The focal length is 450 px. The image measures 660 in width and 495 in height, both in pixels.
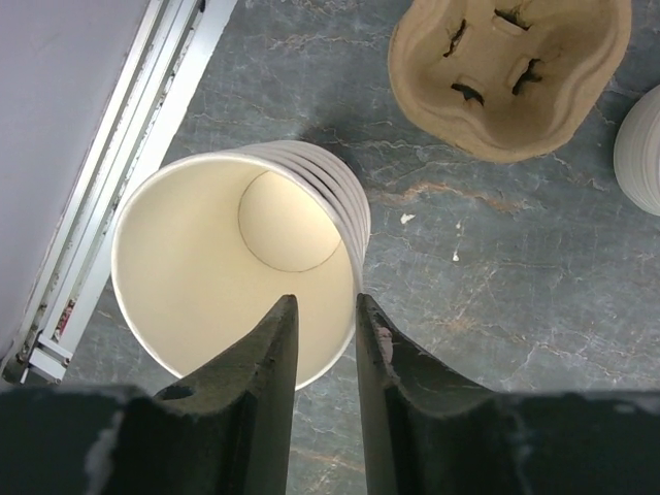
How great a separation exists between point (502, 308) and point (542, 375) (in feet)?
0.22

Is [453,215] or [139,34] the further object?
[139,34]

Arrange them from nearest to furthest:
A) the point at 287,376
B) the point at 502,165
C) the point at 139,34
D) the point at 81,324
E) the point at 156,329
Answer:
the point at 287,376 → the point at 156,329 → the point at 502,165 → the point at 139,34 → the point at 81,324

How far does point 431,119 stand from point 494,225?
124 mm

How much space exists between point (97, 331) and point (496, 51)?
39.4cm

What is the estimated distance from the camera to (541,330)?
0.34m

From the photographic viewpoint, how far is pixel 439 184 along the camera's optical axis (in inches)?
12.76

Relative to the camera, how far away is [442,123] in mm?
236

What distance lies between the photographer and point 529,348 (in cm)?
35.0

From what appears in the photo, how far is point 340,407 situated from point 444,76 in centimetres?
28.0

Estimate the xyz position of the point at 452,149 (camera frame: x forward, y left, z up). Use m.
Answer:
(0.316, -0.087, 0.070)

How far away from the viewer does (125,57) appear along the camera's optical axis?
0.36 m

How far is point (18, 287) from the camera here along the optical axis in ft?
1.43

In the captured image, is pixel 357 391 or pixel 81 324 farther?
pixel 81 324

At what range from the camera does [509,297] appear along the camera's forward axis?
1.116 ft

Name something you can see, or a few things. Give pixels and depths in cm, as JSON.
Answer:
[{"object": "carrier", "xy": [505, 72], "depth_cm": 26.4}]

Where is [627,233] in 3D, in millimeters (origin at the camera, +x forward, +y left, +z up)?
(314, -212, 10)

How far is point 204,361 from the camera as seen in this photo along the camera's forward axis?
0.18 m
